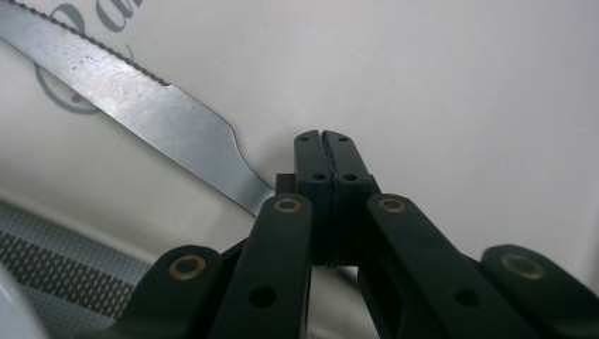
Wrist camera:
Depth estimate for the table knife at pixel (151,117), please. (in cm)
10.2 cm
Compute the depth of the surface at (588,134) in camera coordinates. (in cm)
13.9 cm
am i right that the surface at (471,181) is further from camera than the surface at (206,209)
yes
